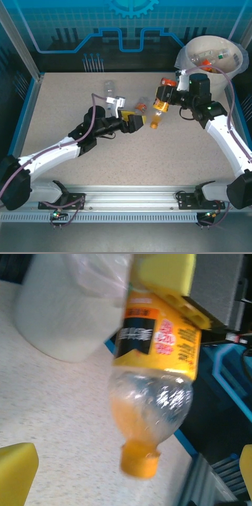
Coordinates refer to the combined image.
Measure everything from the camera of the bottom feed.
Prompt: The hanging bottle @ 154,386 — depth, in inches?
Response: around 5.5 in

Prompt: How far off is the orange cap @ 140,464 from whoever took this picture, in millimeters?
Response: around 148 mm

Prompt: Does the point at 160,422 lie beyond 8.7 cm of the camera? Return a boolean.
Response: true

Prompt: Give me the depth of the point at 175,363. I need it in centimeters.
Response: around 14.1 cm

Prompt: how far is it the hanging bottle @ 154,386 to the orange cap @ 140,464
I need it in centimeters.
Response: around 5.9 cm

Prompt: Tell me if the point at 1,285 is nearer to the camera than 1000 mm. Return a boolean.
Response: true

